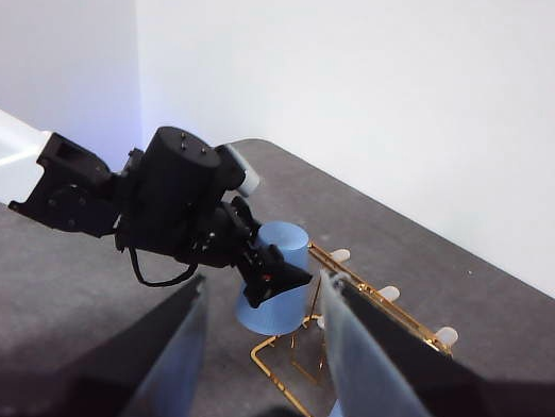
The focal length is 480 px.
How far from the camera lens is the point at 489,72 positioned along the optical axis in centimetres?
74.6

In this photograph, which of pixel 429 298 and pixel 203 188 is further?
pixel 429 298

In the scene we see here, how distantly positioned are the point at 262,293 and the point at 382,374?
0.39 m

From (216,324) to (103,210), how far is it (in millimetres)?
333

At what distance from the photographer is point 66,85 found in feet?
4.30

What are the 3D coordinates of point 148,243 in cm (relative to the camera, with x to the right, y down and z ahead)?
(-11.2, 3.0, 41.6)

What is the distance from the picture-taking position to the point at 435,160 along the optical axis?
871 millimetres

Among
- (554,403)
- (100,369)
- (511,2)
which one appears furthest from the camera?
(511,2)

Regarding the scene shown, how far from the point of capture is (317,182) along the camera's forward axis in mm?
1044

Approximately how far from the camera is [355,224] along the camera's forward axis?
0.92 metres

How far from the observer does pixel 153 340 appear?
0.09 m

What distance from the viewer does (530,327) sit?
29.17 inches

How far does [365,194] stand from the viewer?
102.2 cm

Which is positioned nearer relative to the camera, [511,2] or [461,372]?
[461,372]

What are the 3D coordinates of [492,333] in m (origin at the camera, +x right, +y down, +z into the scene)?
(0.319, 0.185, 0.723)

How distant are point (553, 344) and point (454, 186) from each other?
0.963 feet

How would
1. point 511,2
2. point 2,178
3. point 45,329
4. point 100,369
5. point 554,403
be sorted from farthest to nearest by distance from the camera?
point 511,2
point 45,329
point 2,178
point 100,369
point 554,403

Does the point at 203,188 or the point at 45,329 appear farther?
the point at 45,329

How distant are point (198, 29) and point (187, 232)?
36.67 inches

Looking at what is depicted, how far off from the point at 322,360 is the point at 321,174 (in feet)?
1.67

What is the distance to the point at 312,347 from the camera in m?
0.67

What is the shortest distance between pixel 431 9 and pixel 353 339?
2.605ft

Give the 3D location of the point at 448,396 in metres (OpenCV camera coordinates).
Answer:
(0.023, 0.026, 0.067)
